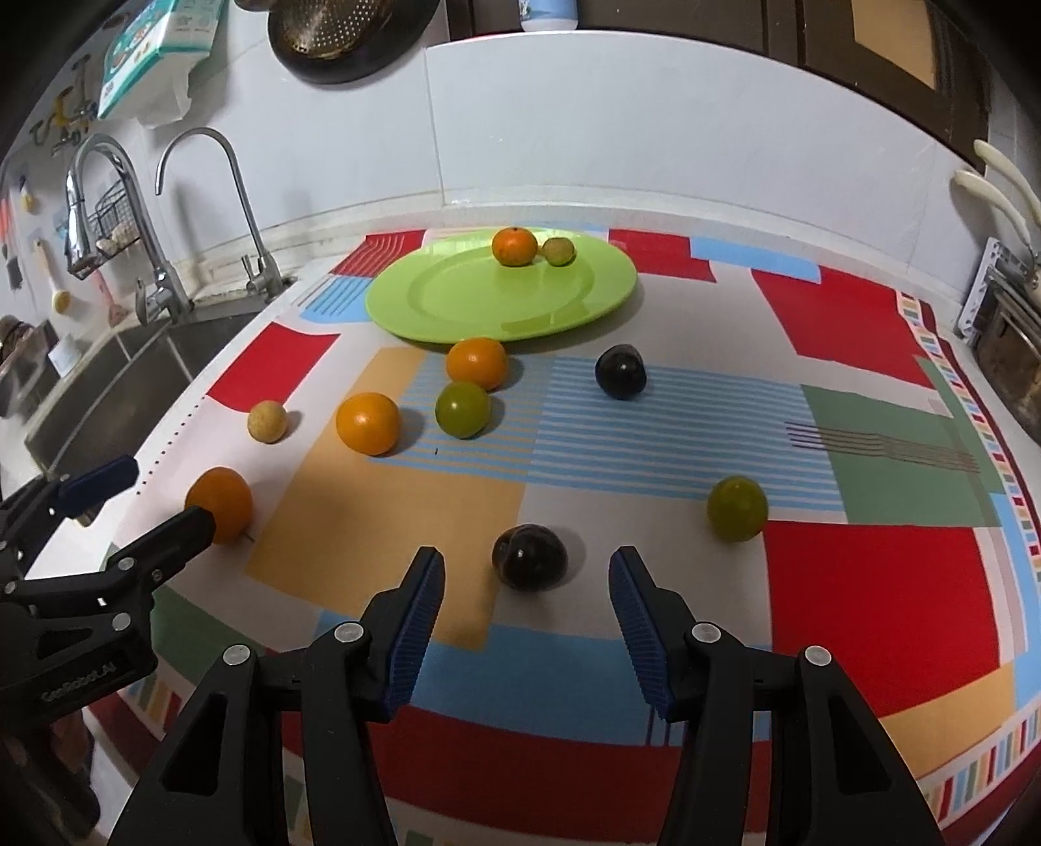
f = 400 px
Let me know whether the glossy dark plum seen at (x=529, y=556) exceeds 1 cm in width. yes
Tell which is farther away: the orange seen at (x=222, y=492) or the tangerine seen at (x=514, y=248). tangerine
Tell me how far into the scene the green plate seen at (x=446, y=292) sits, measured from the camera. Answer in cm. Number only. 30.6
